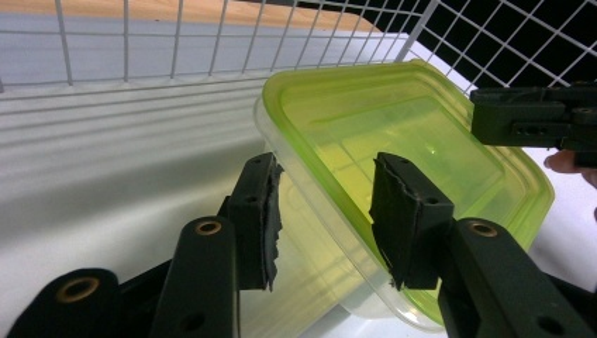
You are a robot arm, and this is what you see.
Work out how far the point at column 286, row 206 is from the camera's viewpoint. ~0.149 metres
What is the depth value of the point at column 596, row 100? ~0.173 metres
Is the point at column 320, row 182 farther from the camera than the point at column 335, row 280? no
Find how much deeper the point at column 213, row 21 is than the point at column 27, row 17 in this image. ~0.084 metres
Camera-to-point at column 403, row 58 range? ~0.341 metres
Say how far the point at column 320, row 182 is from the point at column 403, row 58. ~0.294 metres
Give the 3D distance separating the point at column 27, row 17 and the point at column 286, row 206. ~0.187 metres
